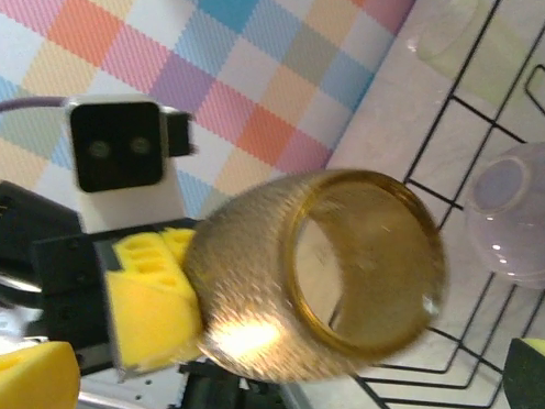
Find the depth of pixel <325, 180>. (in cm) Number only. 11.0
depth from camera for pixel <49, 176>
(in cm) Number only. 72.4
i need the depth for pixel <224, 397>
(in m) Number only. 0.509
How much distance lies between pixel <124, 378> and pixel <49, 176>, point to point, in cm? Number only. 64.9
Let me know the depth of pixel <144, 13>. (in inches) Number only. 28.2
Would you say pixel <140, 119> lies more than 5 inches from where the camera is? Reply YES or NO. YES
